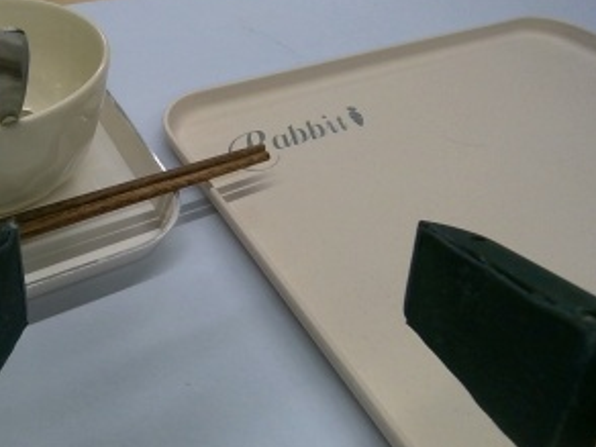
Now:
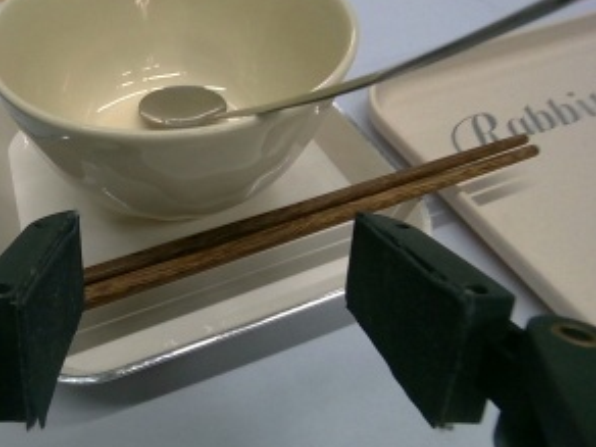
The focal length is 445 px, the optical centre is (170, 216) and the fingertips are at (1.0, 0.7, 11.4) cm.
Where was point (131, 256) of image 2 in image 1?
out of view
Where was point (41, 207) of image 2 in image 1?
out of view
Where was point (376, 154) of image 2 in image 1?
[152, 160]
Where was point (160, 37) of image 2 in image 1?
out of view
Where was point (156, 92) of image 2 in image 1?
out of view
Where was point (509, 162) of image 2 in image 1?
[246, 164]
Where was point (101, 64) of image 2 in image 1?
out of view
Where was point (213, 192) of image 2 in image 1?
[3, 190]
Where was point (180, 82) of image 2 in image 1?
out of view
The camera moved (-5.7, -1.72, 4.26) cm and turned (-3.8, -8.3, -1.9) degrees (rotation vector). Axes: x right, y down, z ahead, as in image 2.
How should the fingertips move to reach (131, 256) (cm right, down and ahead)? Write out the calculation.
Match in image 1: out of view, so can't triangulate
Depth ≈ 13.7 cm
Right of the camera = (x − centre x) × depth ÷ focal length = (131 − 170) × 13.7 ÷ 445 = -1.2 cm
Down from the camera = (y − centre y) × depth ÷ focal length = (256 − 216) × 13.7 ÷ 445 = 1.2 cm
Offset = (right, down, depth) − fingertips = (-1.2, 1.2, 13.7) − (1.0, 0.7, 11.4) = (-2.2, 0.5, 2.3) cm
Would closing now pinch that exact spot? no
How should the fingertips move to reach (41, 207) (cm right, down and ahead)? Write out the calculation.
Match in image 1: out of view, so can't triangulate
Depth ≈ 18.4 cm
Right of the camera = (x − centre x) × depth ÷ focal length = (41 − 170) × 18.4 ÷ 445 = -5.3 cm
Down from the camera = (y − centre y) × depth ÷ focal length = (207 − 216) × 18.4 ÷ 445 = -0.4 cm
Offset = (right, down, depth) − fingertips = (-5.3, -0.4, 18.4) − (1.0, 0.7, 11.4) = (-6.3, -1.1, 7.0) cm
Would closing now pinch that exact spot? no
